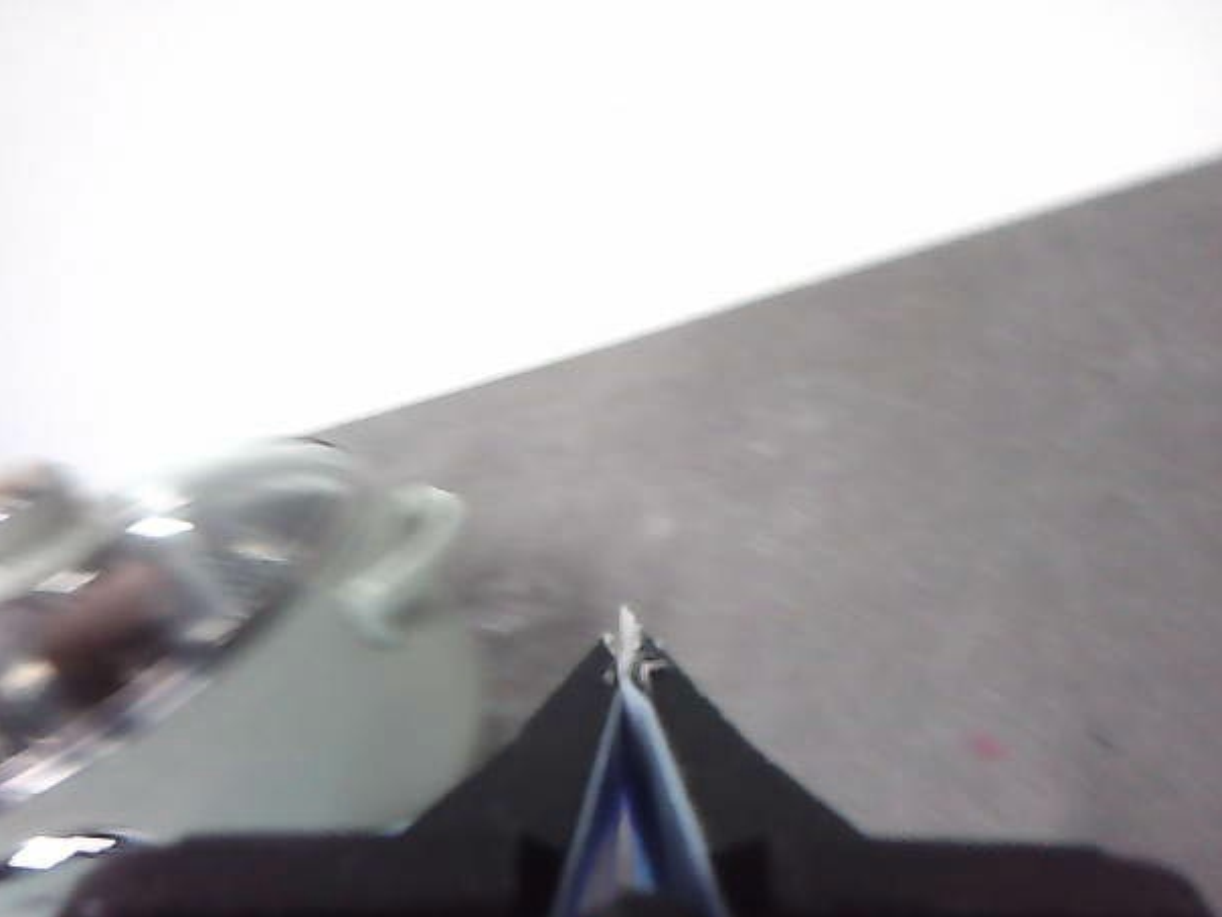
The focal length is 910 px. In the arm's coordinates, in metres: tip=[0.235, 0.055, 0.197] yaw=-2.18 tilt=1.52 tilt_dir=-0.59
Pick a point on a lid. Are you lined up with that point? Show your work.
Lid: at (59, 612)
Spot straight below the gripper: below the picture
Error right in the picture ~ -0.255 m
Error up in the picture ~ 0.203 m
Picture right, in the arm's axes = (cos(yaw), sin(yaw)) = (cos(-2.18), sin(-2.18)) = (-0.572, -0.820)
Picture up, in the arm's axes = (-sin(yaw), cos(yaw)) = (0.820, -0.572)
Move = error right * picture right + error up * picture up = -0.255 * (-0.572, -0.820) + 0.203 * (0.820, -0.572) = (0.312, 0.093) m
Target = tip + move = (0.235, 0.055) + (0.312, 0.093) = (0.547, 0.148) m
Distance to move = sqrt(0.312**2 + 0.093**2) = 0.326 m
Lined up (within 0.02 m)? 0.326 >= 0.02, so no
